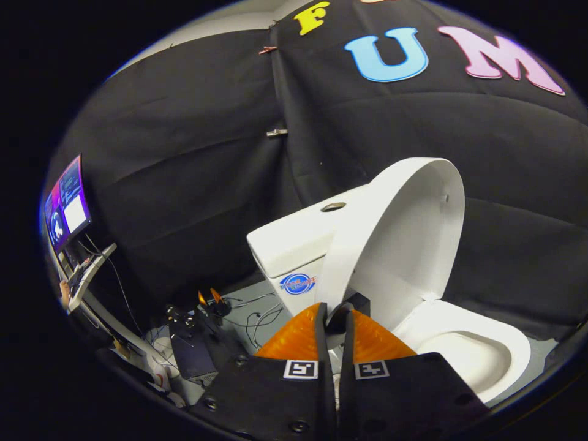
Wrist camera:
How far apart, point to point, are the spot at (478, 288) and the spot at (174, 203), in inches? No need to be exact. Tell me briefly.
~52 in

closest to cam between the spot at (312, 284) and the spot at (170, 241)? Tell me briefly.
Going with the spot at (312, 284).

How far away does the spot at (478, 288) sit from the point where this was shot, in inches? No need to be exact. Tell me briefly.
18 in, roughly.

